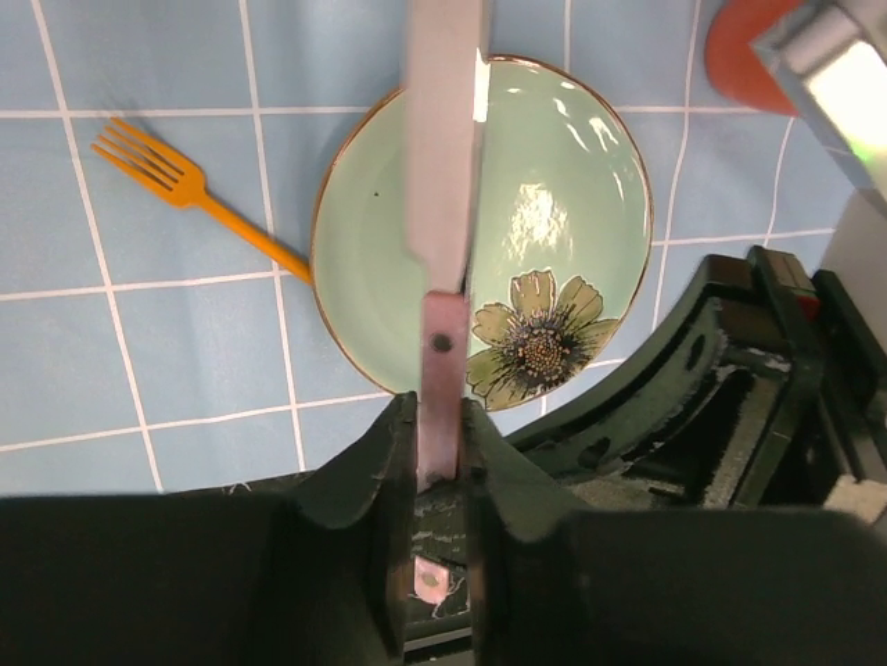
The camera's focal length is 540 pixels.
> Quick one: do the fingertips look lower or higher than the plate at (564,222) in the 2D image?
In the 2D image, the fingertips appear lower than the plate at (564,222).
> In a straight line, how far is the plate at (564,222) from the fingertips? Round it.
The plate is 21cm away.
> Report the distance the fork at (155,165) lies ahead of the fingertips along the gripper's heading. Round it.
About 15cm along the axis.
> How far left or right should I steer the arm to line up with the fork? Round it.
Should be 14cm to the left.
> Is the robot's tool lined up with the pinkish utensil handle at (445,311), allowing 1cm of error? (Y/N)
N
